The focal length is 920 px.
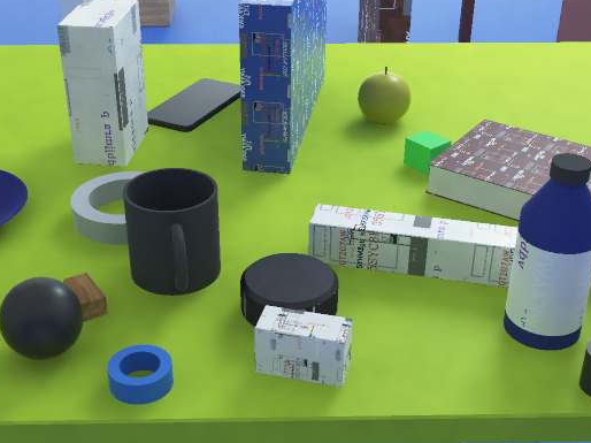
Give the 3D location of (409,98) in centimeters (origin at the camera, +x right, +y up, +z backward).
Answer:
(14.1, 15.1, -113.6)

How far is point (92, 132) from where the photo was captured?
3.381 feet

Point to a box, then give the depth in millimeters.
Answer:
[302,345], 710 millimeters

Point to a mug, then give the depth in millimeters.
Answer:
(173, 230), 782 millimeters

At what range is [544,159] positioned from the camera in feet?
3.264

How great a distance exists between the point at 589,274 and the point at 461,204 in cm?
25.6

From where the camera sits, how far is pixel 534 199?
73.2cm

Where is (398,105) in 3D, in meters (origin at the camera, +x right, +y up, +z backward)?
(0.125, 0.141, -1.123)

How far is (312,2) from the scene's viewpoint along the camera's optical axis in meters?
1.091

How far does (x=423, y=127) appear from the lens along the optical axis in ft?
3.767

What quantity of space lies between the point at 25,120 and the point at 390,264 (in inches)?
21.55

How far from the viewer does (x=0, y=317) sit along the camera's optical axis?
0.722 m

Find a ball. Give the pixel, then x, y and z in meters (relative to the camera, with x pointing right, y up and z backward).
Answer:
[40,318], at (-0.197, -0.075, -0.709)

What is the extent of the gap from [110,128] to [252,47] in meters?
0.188

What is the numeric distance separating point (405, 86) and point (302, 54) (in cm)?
15.0

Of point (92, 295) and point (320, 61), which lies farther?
point (320, 61)

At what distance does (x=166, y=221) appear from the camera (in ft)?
2.590

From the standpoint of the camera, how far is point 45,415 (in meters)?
0.690

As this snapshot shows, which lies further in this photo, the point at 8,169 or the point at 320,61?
the point at 320,61

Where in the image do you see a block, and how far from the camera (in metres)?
(87, 296), 0.794 metres
